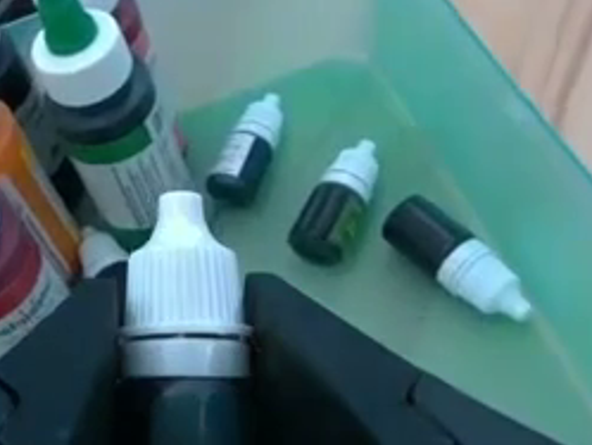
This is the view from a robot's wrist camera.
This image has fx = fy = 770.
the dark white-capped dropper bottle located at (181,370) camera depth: 9.0 centimeters.
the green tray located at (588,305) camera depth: 22.8 centimeters.
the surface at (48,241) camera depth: 25.3 centimeters.
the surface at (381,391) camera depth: 7.5 centimeters.
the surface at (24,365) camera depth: 7.3 centimeters.
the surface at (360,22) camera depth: 30.8 centimeters.
